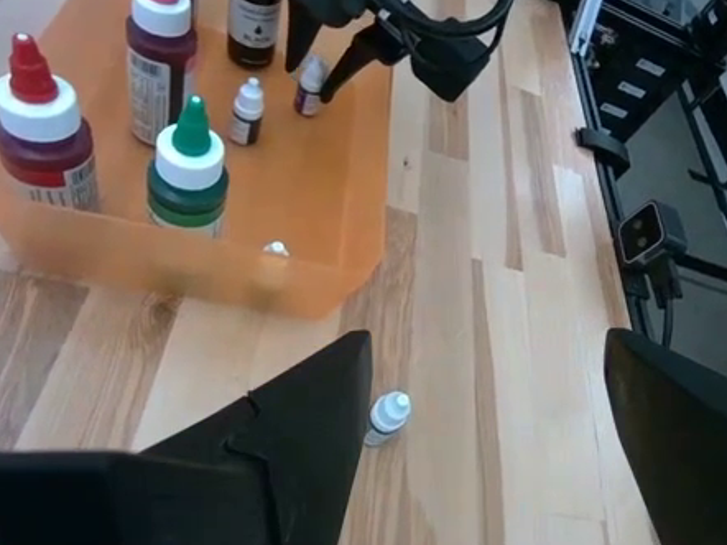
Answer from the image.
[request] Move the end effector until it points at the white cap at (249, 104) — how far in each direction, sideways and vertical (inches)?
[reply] 5.4 inches to the left and 1.4 inches up in the gripper's own frame.
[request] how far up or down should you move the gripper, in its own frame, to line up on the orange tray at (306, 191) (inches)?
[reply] For the arm to point straight at the orange tray at (306, 191), its up/down shift in the gripper's own frame is 0.9 inches down.
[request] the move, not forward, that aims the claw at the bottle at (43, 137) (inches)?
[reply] Just 6.8 inches to the left and 1.2 inches up.
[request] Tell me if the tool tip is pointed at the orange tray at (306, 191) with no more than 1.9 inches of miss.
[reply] No
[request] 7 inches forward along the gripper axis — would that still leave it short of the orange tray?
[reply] Yes
